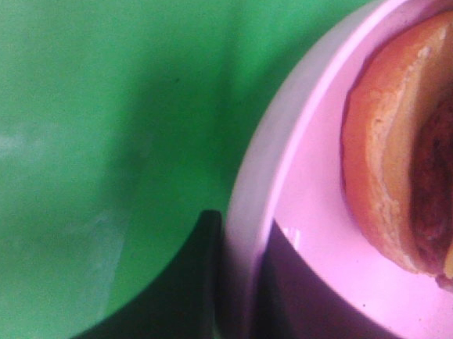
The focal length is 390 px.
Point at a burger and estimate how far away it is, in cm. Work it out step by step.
Pixel: (411, 160)
Endpoints: (412, 26), (412, 272)
Size in the image = 272 − 26 = 246 px
Physical size ≈ 8.5 cm
Distance = focal length × physical size ÷ size in the image = 390 × 8.5 ÷ 246 = 13.5 cm
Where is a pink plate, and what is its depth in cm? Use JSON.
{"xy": [313, 198], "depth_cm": 14.1}
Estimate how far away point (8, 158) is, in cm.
12.7
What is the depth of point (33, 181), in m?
0.131
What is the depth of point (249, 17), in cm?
15.6
